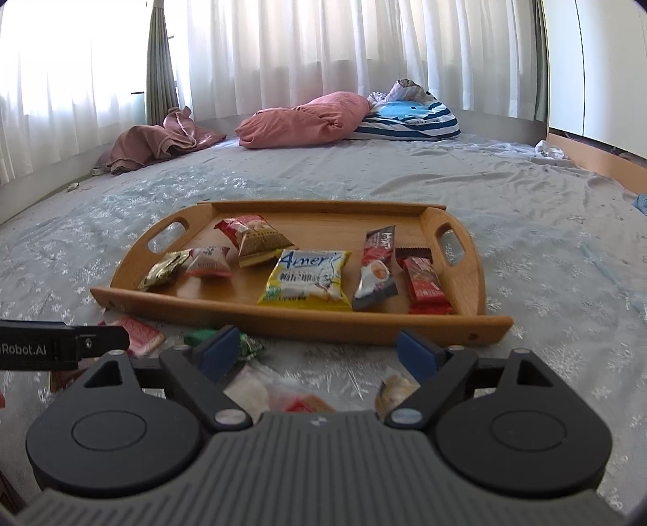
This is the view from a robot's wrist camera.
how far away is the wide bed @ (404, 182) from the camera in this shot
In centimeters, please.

58.4

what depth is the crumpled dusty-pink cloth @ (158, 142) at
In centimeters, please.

113.0

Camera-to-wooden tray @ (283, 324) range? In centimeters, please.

21.2

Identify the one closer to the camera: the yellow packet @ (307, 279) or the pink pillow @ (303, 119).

yellow packet

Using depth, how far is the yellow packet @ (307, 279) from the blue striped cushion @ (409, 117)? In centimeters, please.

118.4

